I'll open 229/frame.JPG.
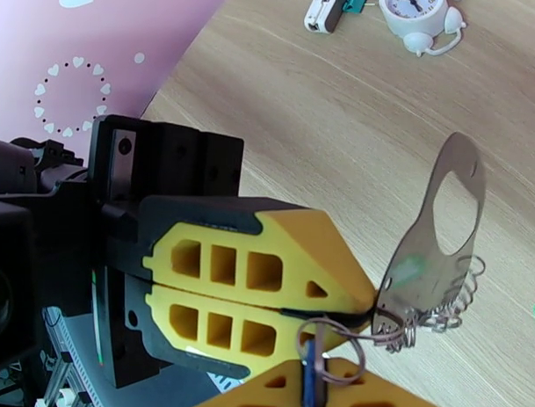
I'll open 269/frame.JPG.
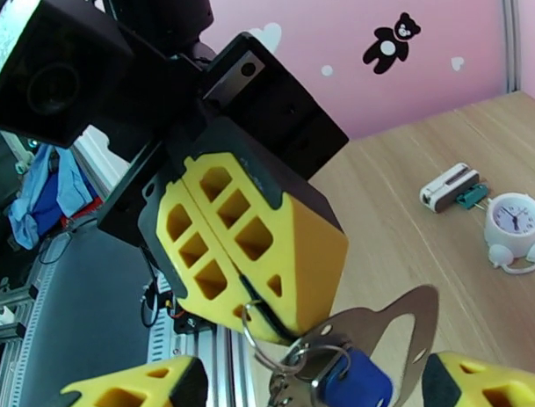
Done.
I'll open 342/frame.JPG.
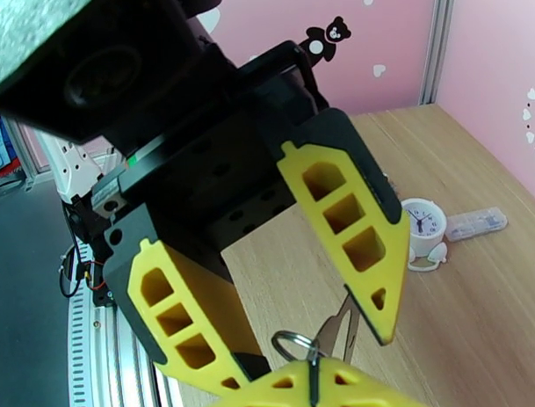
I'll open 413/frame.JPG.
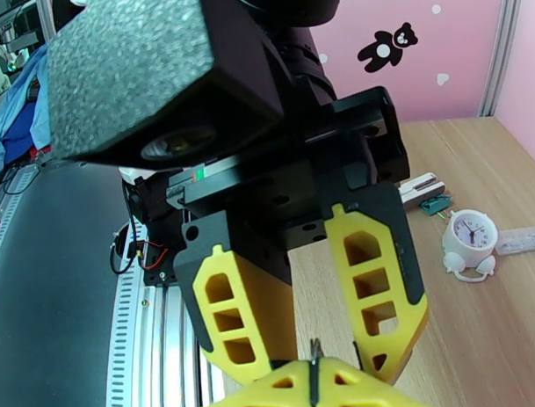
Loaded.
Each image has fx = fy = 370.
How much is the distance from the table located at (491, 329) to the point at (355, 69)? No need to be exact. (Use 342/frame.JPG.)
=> They're about 65 cm apart.
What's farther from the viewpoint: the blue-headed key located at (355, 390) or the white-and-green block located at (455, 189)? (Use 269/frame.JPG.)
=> The white-and-green block is farther.
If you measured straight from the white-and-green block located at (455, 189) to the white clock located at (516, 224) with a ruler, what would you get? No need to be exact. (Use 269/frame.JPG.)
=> Around 12 cm, point to point.
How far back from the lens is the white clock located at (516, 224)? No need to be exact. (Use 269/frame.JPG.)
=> Close to 41 cm.
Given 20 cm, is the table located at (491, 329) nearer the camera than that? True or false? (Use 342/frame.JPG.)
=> False.
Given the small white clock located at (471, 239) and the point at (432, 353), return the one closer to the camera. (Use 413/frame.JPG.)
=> The point at (432, 353) is closest.
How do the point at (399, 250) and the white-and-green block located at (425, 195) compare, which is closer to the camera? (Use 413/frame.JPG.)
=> The point at (399, 250) is in front.
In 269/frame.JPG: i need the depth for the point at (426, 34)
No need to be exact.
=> Depth: 68 cm.
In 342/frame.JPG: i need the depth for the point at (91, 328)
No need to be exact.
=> Approximately 46 cm.
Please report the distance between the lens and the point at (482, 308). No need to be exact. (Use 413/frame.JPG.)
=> Roughly 45 cm.
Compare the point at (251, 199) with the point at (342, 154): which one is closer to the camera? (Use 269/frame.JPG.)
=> I'd say the point at (251, 199).
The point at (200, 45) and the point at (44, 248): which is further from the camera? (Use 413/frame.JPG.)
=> The point at (44, 248) sits farther back.
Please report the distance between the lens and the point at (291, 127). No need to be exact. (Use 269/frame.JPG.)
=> Looks like 16 cm.
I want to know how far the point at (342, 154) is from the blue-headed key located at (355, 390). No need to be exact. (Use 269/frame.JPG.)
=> They're about 64 cm apart.
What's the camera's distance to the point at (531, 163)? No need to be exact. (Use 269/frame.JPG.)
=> Its depth is about 51 cm.
